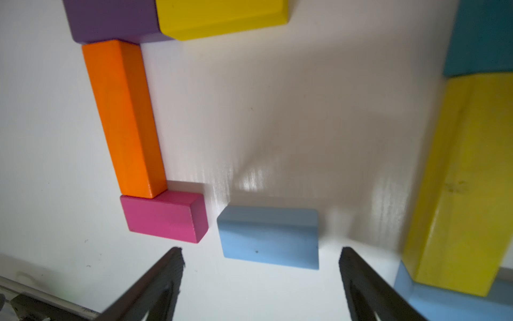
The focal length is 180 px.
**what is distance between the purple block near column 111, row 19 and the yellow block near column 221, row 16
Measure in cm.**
6.5 cm

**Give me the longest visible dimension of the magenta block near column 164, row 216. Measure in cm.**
6.3 cm

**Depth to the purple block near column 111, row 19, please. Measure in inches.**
3.8 in

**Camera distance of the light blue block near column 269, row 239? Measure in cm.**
10.4 cm

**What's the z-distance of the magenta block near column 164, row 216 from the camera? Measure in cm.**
12.5 cm

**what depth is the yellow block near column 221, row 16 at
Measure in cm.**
8.1 cm

